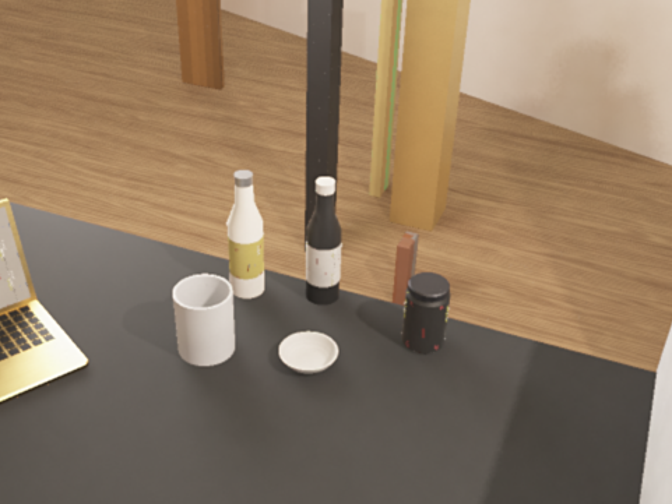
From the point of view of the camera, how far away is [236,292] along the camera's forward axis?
1502 millimetres

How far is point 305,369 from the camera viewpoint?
1.314 meters

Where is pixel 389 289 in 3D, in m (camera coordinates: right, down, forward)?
(0.187, 0.133, 2.982)

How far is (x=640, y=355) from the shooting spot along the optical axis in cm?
272.5

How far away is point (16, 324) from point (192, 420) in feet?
1.220

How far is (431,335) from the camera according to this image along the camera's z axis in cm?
136.4

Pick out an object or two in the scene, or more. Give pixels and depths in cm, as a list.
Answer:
- bottle (323, 247): 142.5 cm
- bowl (308, 352): 138.0 cm

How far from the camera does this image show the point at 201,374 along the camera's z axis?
4.377 ft

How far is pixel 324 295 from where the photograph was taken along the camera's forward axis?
148.0 cm

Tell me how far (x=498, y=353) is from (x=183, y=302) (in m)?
0.520

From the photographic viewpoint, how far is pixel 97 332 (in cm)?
141.1

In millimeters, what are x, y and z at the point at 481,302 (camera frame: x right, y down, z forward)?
(505, 175, 2937)

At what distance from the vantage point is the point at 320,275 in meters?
1.457
